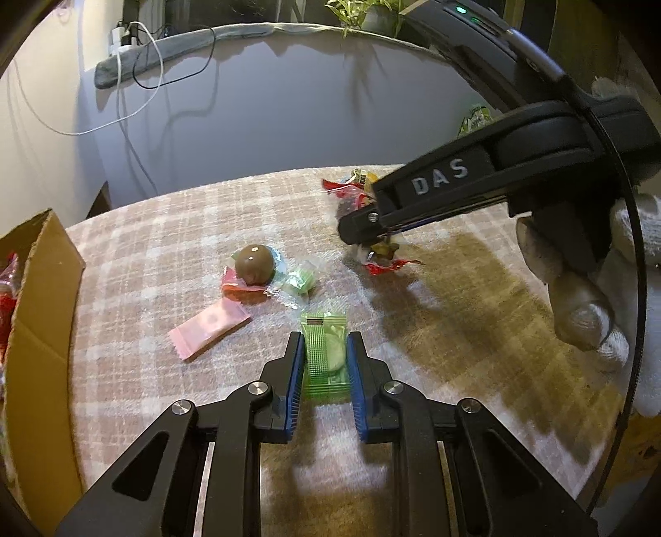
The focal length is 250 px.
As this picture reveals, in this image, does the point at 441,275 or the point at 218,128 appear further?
the point at 218,128

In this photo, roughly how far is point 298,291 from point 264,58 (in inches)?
21.27

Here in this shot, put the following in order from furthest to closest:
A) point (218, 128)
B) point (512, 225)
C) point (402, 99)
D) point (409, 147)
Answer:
point (409, 147), point (402, 99), point (218, 128), point (512, 225)

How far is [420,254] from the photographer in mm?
183

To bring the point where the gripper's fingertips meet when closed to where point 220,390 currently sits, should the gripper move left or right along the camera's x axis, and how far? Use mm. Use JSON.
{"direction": "left", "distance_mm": 52}

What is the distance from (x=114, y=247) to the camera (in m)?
0.154

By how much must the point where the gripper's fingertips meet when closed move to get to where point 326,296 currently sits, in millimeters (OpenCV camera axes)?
(1, -21, 21)

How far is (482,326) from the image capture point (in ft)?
0.483

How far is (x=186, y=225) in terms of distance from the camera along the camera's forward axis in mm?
175

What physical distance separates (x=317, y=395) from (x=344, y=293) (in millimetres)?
65

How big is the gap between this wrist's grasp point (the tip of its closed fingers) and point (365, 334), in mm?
24

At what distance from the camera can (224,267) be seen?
0.156 meters

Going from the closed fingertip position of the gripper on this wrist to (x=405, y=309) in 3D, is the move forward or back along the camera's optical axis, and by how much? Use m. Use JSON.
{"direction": "forward", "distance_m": 0.021}

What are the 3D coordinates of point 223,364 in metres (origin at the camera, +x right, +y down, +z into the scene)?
(-0.053, 0.047, 0.118)

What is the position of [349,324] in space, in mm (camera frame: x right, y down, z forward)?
(13, 29, 141)

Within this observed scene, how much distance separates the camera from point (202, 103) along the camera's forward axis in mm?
420

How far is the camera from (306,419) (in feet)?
0.351

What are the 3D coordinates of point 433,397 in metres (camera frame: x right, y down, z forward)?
(0.059, 0.067, 0.118)

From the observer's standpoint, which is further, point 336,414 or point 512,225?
point 512,225

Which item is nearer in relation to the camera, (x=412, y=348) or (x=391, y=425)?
(x=391, y=425)

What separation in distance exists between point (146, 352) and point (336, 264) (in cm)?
13.1

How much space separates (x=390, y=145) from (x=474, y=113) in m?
0.332

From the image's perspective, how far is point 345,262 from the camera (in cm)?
17.0

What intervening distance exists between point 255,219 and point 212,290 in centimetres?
6.7

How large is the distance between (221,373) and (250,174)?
0.604 m

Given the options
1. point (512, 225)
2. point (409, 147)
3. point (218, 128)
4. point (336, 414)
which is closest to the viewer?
point (336, 414)

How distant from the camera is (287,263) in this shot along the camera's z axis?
0.163 metres
